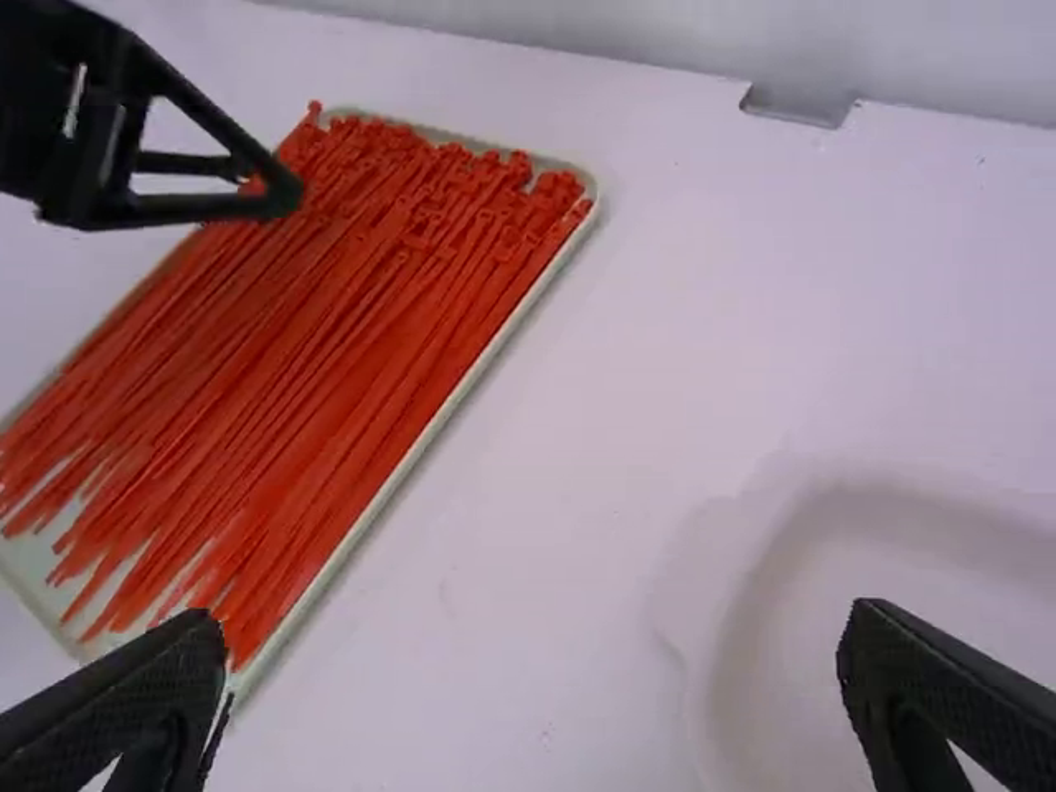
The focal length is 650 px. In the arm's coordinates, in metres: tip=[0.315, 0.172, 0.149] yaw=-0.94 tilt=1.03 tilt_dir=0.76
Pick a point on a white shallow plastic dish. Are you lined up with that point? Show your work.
White shallow plastic dish: at (27, 560)
Going straight down, the gripper lands at: (640, 746)
Gap right in the image ~ -0.325 m
Gap up in the image ~ 0.097 m
Image right, in the arm's axes = (cos(yaw), sin(yaw)) = (cos(-0.94), sin(-0.94)) = (0.590, -0.808)
Image up, in the arm's axes = (-sin(yaw), cos(yaw)) = (0.808, 0.590)
Move = gap right * image right + gap up * image up = -0.325 * (0.590, -0.808) + 0.097 * (0.808, 0.590) = (-0.113, 0.320) m
Target = tip + move = (0.315, 0.172) + (-0.113, 0.320) = (0.202, 0.492) m
Length of the move = sqrt((-0.113)**2 + 0.320**2) = 0.339 m
Lined up (within 0.02 m)? 0.339 >= 0.02, so no
